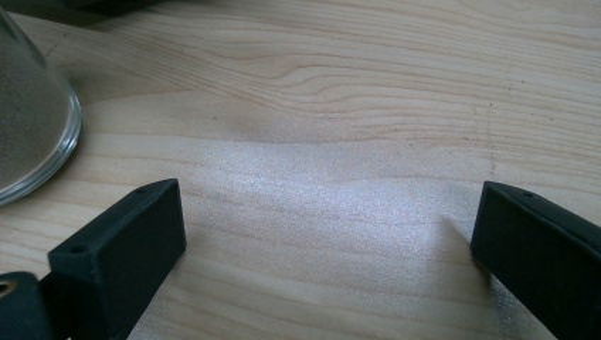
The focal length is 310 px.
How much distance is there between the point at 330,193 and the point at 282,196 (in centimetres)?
1.1

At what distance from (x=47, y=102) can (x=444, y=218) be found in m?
0.09

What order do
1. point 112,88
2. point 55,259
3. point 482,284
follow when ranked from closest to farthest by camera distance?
point 55,259
point 482,284
point 112,88

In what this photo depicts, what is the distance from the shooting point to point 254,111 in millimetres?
85

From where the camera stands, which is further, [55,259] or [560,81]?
[560,81]

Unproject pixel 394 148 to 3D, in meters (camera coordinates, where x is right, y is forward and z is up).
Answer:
(0.025, 0.080, 0.006)

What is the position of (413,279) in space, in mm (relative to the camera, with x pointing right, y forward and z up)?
(24, 65, -23)

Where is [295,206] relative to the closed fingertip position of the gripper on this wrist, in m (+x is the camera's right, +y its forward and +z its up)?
(-0.010, -0.040, -0.002)

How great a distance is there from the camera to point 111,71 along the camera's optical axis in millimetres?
91

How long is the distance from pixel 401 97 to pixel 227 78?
5.1cm

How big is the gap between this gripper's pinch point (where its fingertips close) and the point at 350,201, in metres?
0.04

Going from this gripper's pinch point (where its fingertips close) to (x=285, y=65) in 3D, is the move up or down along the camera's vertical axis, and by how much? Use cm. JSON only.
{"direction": "up", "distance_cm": 3.8}

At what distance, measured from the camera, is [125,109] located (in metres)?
0.09

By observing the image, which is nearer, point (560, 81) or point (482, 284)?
point (482, 284)

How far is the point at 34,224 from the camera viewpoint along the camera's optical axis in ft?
0.23

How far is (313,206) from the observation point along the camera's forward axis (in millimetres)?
72

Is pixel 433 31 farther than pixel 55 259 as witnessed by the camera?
Yes

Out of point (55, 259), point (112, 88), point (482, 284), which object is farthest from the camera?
point (112, 88)

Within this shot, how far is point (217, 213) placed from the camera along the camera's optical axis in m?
0.07

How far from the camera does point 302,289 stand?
6.4 centimetres

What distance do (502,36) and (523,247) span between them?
82 mm

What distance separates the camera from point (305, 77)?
3.57 inches

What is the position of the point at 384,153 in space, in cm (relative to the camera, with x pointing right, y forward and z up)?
(2.2, 7.9, 0.4)

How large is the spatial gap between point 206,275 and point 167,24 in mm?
83

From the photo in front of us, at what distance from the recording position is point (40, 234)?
68mm

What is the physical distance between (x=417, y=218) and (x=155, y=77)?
8.2 centimetres

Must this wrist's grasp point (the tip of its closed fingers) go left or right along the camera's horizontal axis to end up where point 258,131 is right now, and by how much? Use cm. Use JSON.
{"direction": "left", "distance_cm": 2.0}
